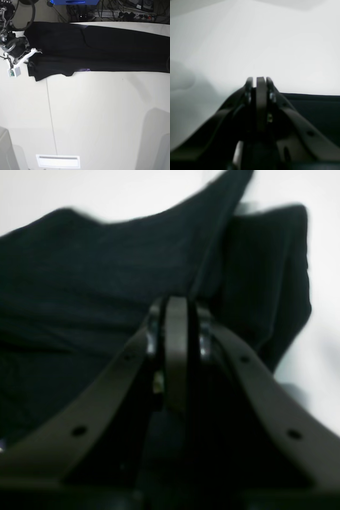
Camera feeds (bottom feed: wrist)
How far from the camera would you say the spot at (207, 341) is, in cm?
Around 9.4 centimeters
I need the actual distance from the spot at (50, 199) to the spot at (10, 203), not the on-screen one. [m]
Around 0.041 meters
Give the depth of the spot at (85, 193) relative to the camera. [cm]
Around 23.0 centimeters
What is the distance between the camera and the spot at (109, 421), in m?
Around 0.061 meters
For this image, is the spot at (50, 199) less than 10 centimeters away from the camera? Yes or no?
No
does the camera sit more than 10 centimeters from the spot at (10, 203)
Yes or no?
Yes
